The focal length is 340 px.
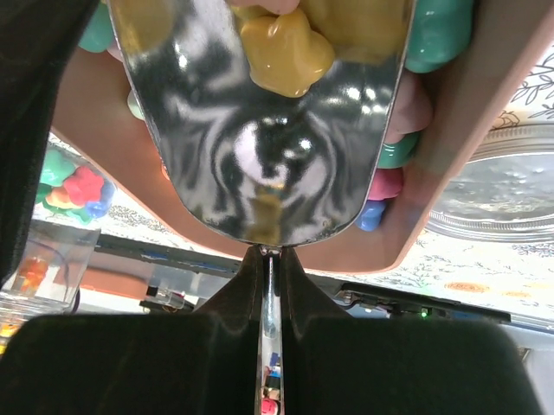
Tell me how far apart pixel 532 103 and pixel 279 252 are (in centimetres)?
9.5

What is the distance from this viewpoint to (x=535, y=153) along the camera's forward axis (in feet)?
0.41

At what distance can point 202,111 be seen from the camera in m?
0.09

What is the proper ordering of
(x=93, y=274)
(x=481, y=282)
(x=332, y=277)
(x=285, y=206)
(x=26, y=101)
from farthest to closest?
1. (x=93, y=274)
2. (x=332, y=277)
3. (x=481, y=282)
4. (x=285, y=206)
5. (x=26, y=101)

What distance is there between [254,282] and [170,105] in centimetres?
5.4

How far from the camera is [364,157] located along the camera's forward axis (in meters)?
0.10

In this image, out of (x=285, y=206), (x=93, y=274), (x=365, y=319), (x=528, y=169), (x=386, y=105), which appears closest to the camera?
(x=365, y=319)

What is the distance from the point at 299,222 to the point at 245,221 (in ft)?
0.06

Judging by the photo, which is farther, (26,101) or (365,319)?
(26,101)

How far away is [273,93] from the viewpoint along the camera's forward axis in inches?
3.51

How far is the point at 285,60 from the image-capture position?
8.0cm

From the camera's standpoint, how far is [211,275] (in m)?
0.52

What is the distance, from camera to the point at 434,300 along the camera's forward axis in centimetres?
39.5

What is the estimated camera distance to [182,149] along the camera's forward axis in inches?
3.97

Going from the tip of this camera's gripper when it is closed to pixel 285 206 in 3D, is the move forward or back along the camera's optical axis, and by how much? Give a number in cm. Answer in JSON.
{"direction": "back", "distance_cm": 3.5}

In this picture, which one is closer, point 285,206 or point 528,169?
point 285,206

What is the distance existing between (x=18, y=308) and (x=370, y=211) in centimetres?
19.5

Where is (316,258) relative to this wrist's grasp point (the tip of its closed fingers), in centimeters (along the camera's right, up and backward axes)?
(2.1, -0.5, -2.2)

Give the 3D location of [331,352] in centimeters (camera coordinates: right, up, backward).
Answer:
(0.5, -1.3, -3.2)

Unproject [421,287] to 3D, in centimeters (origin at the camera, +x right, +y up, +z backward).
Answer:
(14.6, -7.8, -34.4)

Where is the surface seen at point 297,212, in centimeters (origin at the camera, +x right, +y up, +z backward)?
(0.7, 0.0, -11.5)

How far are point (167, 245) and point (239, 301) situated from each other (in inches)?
12.54

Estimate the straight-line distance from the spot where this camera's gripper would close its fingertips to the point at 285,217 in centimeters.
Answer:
3.7

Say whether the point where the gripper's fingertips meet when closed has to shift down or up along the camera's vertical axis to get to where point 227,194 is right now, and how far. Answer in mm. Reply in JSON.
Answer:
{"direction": "up", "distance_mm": 25}

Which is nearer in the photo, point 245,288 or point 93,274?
point 245,288

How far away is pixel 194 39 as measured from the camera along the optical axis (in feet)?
0.26

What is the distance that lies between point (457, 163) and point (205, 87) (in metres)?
0.06
